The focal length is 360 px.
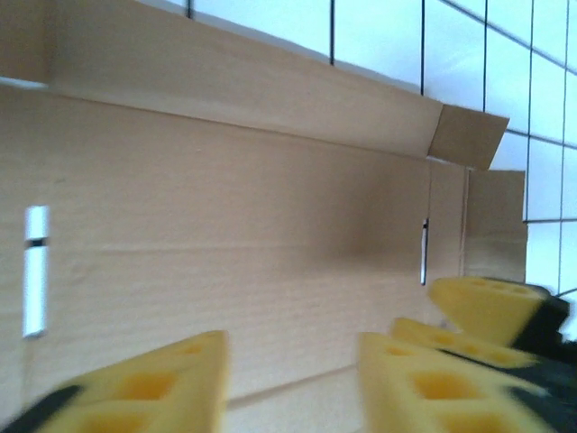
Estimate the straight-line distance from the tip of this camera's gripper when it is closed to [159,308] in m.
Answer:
0.116

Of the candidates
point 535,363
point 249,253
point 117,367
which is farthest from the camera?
point 249,253

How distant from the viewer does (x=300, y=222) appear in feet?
0.771

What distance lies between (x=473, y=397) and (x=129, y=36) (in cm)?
19.9

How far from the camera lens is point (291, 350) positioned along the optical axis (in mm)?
234

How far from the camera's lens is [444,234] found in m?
0.323

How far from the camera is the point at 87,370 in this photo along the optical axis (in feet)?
0.554

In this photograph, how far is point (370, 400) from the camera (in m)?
0.081

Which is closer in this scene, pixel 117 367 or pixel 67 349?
pixel 117 367

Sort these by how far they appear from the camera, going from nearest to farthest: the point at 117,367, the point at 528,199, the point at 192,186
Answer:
the point at 117,367, the point at 192,186, the point at 528,199

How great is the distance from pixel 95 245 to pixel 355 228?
0.170 meters

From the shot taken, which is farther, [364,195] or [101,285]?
[364,195]

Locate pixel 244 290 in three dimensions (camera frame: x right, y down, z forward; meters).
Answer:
(-0.025, 0.043, 0.214)

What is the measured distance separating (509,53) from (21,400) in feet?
1.623

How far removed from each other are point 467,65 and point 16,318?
392 millimetres

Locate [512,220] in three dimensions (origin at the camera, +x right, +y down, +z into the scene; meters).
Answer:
(0.211, 0.002, 0.330)

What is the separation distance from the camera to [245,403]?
0.216 m

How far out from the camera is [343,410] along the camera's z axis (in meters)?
0.260

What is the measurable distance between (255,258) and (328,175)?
7.8 cm

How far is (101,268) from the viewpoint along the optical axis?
0.171m

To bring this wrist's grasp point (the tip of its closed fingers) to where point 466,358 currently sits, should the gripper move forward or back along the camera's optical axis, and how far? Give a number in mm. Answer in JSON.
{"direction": "forward", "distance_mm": 62}

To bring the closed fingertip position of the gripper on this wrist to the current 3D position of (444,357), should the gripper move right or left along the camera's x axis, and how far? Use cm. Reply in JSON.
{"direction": "right", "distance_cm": 3.3}

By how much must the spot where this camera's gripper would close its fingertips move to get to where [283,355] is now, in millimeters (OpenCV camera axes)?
(-4, 55, 136)

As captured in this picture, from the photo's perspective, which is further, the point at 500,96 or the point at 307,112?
the point at 500,96

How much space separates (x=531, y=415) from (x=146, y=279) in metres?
0.168

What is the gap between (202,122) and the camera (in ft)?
0.645

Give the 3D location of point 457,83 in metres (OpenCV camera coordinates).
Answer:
(0.159, -0.126, 0.329)
